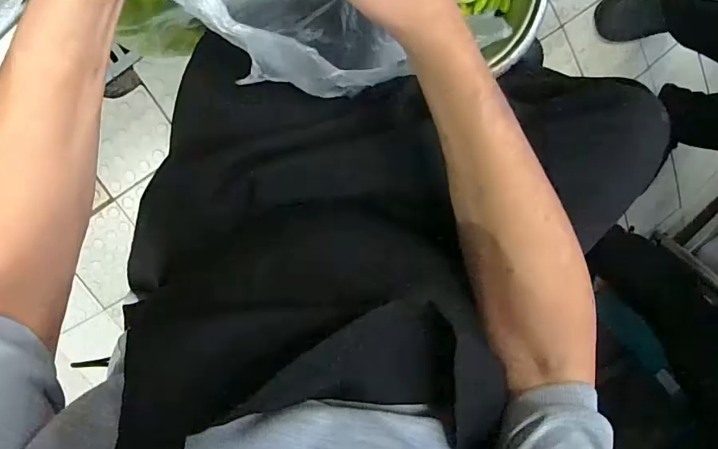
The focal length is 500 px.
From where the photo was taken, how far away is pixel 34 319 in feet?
0.758

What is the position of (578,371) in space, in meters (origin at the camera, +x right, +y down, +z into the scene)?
(0.153, 0.097, 0.300)

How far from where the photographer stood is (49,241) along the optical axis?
22.6cm

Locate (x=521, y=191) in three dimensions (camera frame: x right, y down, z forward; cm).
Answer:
(9.9, -1.8, 28.7)

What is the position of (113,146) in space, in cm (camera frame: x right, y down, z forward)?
(-50.8, -16.3, 93.2)

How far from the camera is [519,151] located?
0.951 ft

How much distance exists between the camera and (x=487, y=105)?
0.283 m

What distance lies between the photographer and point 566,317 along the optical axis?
29.5cm

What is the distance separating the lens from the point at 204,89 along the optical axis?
1.321 feet

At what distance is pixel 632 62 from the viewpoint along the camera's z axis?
106.7 centimetres

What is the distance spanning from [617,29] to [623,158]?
2.316 ft

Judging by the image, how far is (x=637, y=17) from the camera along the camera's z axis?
1.043 meters

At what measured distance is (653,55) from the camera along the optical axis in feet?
3.597
